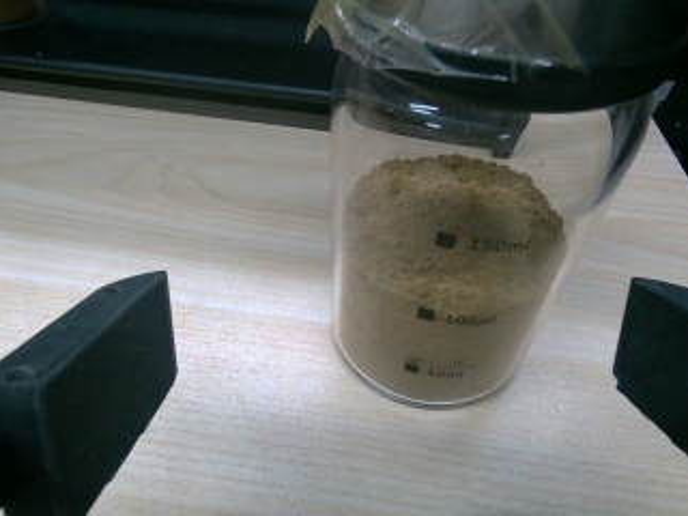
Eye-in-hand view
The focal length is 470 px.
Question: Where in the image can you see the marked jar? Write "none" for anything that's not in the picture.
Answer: <448, 267>

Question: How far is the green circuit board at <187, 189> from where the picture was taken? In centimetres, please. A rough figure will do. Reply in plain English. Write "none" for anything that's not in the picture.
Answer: none

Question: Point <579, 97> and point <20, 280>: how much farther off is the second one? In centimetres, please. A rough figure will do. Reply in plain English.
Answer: I'd say 9 cm.

